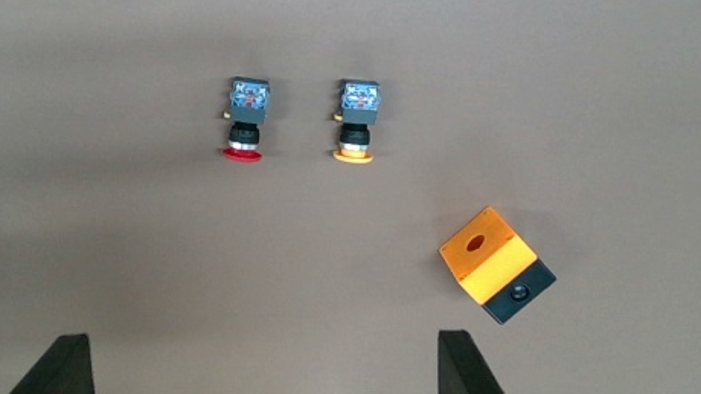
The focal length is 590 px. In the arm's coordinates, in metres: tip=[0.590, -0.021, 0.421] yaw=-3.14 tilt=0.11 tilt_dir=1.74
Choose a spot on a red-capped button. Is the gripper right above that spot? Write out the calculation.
Red-capped button: at (246, 119)
Going straight down, the gripper lands at: (279, 91)
Error right in the picture ≈ -0.032 m
Error up in the picture ≈ -0.022 m
Picture right, in the arm's axes = (cos(yaw), sin(yaw)) = (cos(-3.14), sin(-3.14)) = (-1.000, -0.002)
Picture up, in the arm's axes = (-sin(yaw), cos(yaw)) = (0.002, -1.000)
Move = error right × picture right + error up × picture up = -0.032 × (-1.000, -0.002) + (-0.022) × (0.002, -1.000) = (0.032, 0.022) m
New position = tip + move = (0.590, -0.021) + (0.032, 0.022) = (0.622, 0.001) m
Distance to move = √(0.032² + 0.022²) = 0.039 m
Lined up (within 0.02 m)? 0.039 ≥ 0.02, so no
